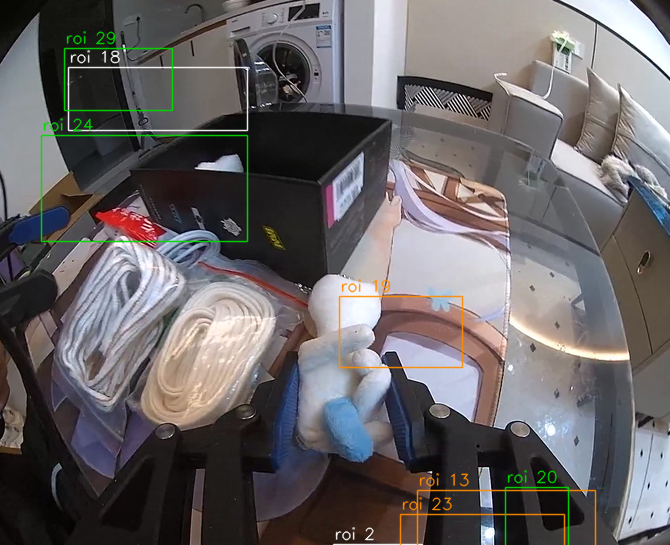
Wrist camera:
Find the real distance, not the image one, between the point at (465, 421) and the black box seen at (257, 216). Around 13.6 cm.
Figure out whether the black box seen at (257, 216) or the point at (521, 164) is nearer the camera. The black box seen at (257, 216).
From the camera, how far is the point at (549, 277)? Around 17.5 cm.
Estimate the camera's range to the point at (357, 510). Around 8.5 cm.
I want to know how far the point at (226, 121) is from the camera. Around 24.0 cm.
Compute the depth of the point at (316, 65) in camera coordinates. Around 94.3 cm.
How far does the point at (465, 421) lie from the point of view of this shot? Around 6.9 cm.
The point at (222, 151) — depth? Around 25.3 cm.
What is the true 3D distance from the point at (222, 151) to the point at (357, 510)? Around 31.4 cm.
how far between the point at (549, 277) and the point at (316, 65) Around 121.5 cm.
